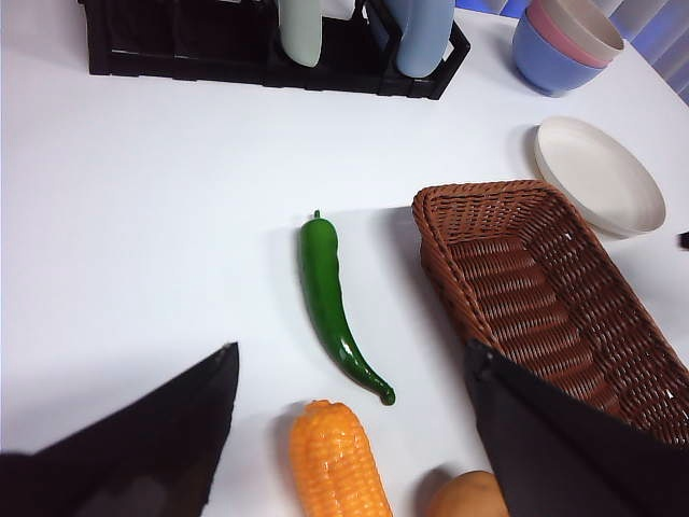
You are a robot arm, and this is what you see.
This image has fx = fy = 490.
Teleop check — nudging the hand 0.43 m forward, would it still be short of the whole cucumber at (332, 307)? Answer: No.
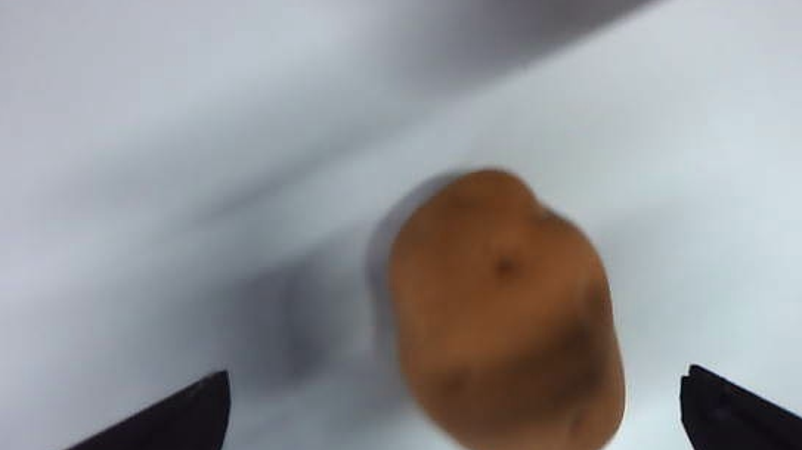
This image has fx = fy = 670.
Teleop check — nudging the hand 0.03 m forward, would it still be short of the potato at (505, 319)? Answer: Yes.
